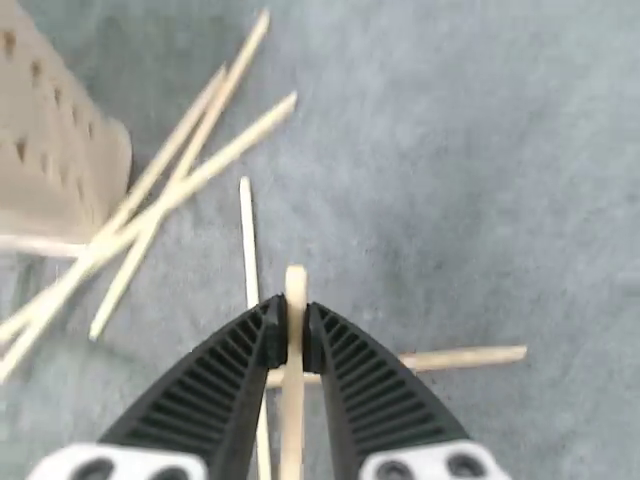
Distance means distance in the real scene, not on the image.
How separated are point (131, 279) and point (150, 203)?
0.139 ft

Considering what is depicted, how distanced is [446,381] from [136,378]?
0.162m

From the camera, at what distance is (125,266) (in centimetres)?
23.9

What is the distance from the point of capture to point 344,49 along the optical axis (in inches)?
10.93

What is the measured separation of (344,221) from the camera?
258mm

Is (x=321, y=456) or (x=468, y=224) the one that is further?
(x=468, y=224)

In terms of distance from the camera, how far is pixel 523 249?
266 millimetres

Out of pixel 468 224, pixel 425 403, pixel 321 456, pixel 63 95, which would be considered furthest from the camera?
pixel 468 224

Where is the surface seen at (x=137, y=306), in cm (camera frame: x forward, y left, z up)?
(23.7, 10.1, -3.5)

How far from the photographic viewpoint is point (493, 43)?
0.291m

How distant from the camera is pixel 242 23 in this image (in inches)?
10.75

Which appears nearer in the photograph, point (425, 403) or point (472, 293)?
point (425, 403)

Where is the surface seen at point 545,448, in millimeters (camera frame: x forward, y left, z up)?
(245, -117, -113)

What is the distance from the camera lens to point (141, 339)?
0.768 feet

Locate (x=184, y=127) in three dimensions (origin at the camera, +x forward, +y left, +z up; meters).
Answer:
(0.258, 0.083, 0.064)

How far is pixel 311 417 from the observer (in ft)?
0.765

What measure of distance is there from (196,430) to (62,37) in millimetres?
266

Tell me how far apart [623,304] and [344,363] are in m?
0.234

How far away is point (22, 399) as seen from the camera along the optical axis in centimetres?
22.1

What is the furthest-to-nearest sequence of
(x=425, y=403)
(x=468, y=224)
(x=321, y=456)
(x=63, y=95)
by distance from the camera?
(x=468, y=224) > (x=321, y=456) > (x=63, y=95) > (x=425, y=403)

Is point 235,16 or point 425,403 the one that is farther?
point 235,16

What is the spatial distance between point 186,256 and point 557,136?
23.5 cm

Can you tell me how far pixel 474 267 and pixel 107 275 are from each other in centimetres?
20.2
